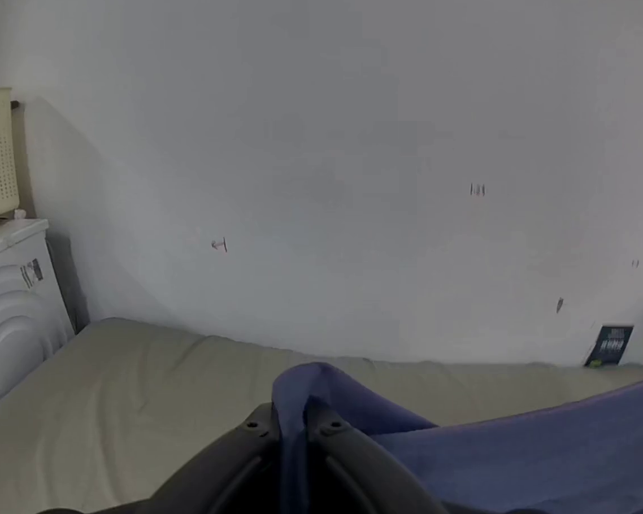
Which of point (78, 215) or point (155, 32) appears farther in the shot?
point (78, 215)

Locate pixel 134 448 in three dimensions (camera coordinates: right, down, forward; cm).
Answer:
(-35.9, 37.7, 48.3)

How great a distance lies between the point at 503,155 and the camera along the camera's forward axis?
65.7cm

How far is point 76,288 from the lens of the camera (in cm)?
98.9

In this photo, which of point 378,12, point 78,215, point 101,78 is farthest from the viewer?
point 78,215

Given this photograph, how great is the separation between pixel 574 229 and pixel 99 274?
147.8 cm

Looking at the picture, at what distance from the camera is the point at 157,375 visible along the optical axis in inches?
27.07

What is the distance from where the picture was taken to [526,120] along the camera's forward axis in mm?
617

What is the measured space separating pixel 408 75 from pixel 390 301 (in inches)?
21.85

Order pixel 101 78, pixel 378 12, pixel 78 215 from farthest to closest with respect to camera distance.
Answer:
1. pixel 78 215
2. pixel 101 78
3. pixel 378 12

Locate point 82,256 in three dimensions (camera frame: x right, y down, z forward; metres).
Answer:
(-0.843, -0.007, 0.929)

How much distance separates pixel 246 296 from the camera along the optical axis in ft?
2.89

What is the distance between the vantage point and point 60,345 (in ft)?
2.73

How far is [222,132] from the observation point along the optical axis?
727mm

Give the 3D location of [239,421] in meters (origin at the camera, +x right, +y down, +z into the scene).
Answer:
(-0.166, 0.344, 0.596)

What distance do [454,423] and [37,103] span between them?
158.0cm

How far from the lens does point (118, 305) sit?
3.212ft

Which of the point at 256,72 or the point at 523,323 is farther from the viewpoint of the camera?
the point at 523,323

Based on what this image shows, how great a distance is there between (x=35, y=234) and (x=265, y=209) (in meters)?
0.75

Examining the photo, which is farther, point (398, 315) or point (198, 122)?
point (398, 315)

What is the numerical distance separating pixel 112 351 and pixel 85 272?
16.11 inches

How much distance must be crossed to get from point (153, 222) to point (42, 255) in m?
0.42

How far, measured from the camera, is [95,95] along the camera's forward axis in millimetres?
716
